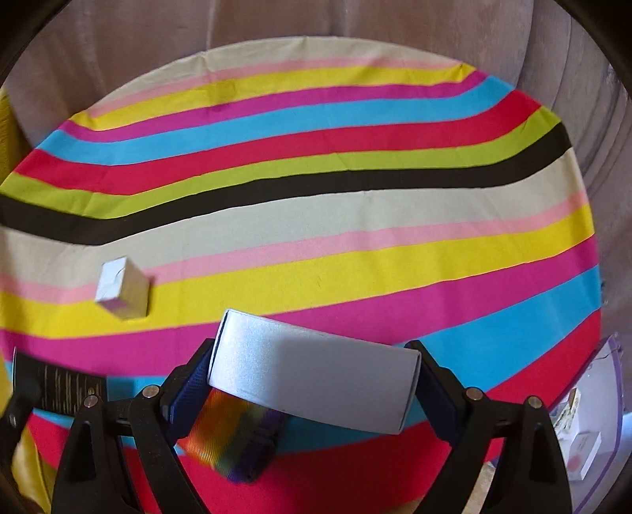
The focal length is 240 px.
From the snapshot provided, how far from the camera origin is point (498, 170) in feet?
0.88

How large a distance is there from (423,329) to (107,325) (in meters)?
0.28

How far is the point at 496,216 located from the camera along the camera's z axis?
0.24m

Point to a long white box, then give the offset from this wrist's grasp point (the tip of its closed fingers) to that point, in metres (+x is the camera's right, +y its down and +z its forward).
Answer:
(312,376), offset (-0.001, 0.003, -0.043)

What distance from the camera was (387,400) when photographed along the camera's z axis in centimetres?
8.1

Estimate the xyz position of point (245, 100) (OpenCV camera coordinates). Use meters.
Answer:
(-0.113, -0.289, 0.327)

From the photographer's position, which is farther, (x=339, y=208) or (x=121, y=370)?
(x=339, y=208)

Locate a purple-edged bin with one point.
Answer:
(608,395)

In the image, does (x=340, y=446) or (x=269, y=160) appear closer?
(x=340, y=446)

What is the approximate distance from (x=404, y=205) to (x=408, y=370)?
7.87 inches

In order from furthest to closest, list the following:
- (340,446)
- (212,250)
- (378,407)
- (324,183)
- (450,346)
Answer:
(324,183) → (212,250) → (450,346) → (340,446) → (378,407)

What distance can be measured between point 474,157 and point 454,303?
26.2 centimetres

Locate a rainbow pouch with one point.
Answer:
(237, 439)

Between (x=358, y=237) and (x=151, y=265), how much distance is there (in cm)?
20.4

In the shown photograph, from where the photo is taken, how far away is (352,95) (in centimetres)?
33.2

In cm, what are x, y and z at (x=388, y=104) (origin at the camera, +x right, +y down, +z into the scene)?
(12.8, -28.3, 32.7)

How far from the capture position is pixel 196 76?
0.940ft

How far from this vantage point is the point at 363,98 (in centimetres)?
33.1

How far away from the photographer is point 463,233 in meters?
0.22

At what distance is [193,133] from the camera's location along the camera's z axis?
12.23 inches
